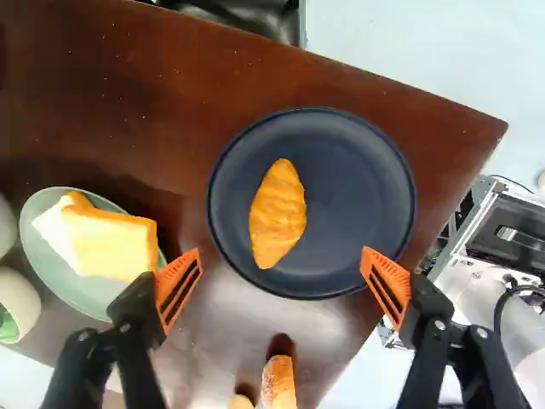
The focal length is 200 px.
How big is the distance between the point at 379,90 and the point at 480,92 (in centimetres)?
97.4

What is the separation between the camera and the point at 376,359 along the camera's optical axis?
1345 millimetres

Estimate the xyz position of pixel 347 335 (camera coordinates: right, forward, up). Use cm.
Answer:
(11.1, 33.9, -20.6)

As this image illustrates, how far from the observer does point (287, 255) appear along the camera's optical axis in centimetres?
28.9

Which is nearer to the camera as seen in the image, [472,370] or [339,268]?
[472,370]

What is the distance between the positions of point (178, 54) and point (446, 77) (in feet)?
3.339

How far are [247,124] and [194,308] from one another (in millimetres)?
320

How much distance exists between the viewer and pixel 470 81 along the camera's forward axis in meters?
0.782

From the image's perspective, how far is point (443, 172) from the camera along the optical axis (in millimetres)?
232

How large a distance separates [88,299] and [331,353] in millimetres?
449

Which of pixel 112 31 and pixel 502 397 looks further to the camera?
pixel 112 31

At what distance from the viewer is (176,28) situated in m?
0.208

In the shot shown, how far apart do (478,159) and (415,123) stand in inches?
3.31

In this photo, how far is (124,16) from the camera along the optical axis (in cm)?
20.7

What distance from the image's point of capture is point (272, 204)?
22.2cm

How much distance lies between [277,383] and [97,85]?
0.493 meters

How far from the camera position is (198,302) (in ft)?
1.155

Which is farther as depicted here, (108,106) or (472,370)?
(108,106)

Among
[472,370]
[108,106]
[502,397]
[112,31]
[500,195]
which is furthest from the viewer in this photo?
[500,195]

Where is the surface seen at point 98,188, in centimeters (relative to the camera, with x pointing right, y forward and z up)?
(-26.0, 28.6, 3.3)

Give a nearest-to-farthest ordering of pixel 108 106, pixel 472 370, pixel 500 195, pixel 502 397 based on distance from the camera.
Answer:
pixel 502 397 < pixel 472 370 < pixel 108 106 < pixel 500 195

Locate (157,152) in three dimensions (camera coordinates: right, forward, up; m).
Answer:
(-0.156, 0.259, 0.077)

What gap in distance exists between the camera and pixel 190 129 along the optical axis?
0.802 ft
